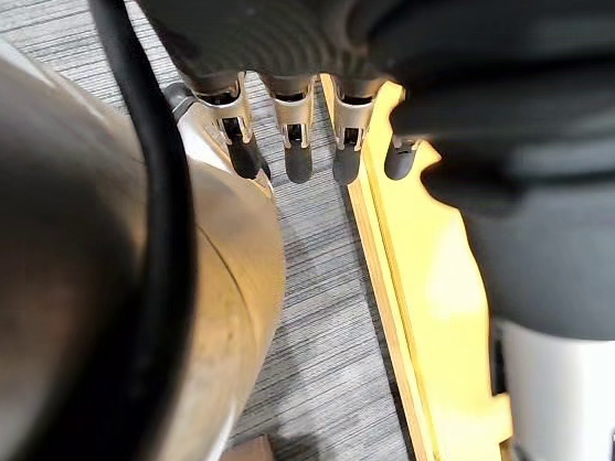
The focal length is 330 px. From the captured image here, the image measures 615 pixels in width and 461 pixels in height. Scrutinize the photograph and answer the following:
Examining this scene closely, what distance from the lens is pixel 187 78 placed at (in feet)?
0.330

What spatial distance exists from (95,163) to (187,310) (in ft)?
0.134

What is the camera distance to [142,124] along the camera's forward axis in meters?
0.086

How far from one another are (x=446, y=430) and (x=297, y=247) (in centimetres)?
35.5

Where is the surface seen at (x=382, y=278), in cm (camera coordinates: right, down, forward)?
(9.8, 6.2, 42.6)

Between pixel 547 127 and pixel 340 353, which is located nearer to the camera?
pixel 547 127

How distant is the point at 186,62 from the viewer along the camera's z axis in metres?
0.087

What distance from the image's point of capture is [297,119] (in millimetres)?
143

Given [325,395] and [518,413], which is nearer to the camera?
[518,413]

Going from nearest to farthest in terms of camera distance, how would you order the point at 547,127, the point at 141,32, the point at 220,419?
the point at 547,127 → the point at 220,419 → the point at 141,32

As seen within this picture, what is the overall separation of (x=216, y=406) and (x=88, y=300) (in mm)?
49

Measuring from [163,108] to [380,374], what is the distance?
2.267ft

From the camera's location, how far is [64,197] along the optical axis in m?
0.069

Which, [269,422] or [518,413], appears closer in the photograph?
[518,413]

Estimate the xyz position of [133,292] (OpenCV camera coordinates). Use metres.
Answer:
(-0.038, 0.014, 0.075)

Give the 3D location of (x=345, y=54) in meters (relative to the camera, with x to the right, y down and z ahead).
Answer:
(0.009, -0.040, 0.075)

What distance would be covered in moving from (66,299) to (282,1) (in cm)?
6.7

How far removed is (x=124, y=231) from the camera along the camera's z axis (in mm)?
79

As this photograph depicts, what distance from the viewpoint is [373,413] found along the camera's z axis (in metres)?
0.682

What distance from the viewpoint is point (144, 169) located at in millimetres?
97

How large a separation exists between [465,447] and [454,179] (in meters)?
0.578

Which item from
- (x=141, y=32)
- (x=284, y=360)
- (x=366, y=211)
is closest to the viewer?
(x=366, y=211)

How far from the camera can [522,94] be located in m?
0.045
